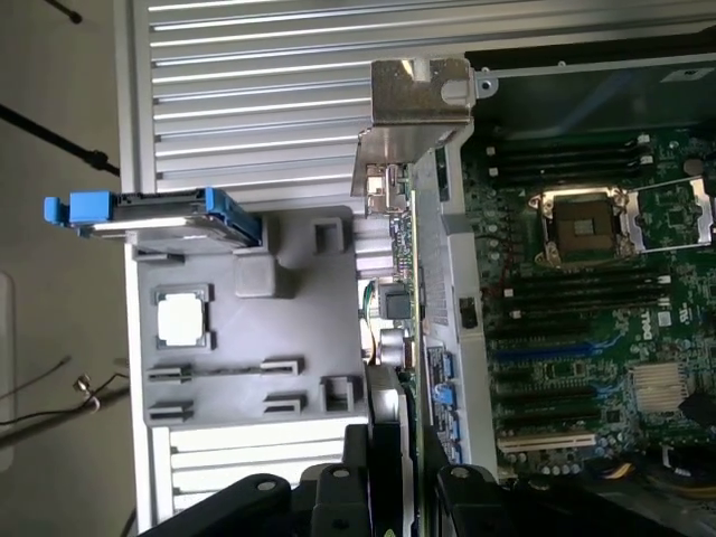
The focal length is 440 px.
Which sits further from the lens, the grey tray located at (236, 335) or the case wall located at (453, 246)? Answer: The grey tray.
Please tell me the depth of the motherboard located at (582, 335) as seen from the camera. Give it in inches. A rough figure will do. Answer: 16 in.
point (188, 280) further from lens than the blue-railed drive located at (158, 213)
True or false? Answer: True.
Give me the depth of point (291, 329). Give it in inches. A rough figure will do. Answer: 17 in.
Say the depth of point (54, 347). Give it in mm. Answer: 1305 mm.
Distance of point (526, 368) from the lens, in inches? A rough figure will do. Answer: 16 in.
